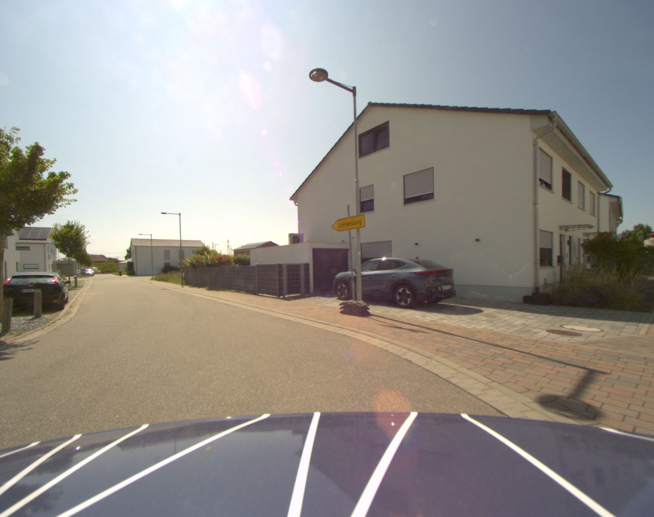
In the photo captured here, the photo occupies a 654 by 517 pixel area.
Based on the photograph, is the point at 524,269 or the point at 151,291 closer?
the point at 524,269

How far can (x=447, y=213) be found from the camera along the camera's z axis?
11538mm

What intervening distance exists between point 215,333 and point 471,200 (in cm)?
982

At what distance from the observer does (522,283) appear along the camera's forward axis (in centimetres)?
966

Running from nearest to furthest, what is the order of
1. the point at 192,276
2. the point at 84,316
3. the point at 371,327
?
the point at 371,327 < the point at 84,316 < the point at 192,276

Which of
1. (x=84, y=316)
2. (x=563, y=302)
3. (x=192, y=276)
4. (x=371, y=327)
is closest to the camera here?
(x=371, y=327)

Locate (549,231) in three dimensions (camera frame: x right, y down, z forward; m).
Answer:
(8.10, -0.96, 10.83)

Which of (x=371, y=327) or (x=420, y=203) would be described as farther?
(x=420, y=203)

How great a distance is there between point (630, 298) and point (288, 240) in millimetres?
14326

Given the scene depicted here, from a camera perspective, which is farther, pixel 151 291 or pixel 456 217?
pixel 151 291

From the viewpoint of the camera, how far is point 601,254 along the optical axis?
13.0 metres

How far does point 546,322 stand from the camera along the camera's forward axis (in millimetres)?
7258

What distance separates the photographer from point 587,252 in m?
13.5

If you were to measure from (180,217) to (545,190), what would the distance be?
84.9ft

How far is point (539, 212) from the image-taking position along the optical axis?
32.8 ft

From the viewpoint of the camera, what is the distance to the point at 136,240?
5909cm

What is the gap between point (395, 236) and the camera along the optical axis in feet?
43.7

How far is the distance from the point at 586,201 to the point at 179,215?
28893 millimetres

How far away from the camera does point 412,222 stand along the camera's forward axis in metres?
12.7

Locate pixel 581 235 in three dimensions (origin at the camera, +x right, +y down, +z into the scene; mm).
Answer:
(12887, -1121, 15062)

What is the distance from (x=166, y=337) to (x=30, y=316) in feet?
25.2

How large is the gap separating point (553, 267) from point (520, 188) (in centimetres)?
395

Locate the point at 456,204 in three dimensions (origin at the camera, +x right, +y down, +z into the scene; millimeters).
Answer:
(4935, -2054, 11269)
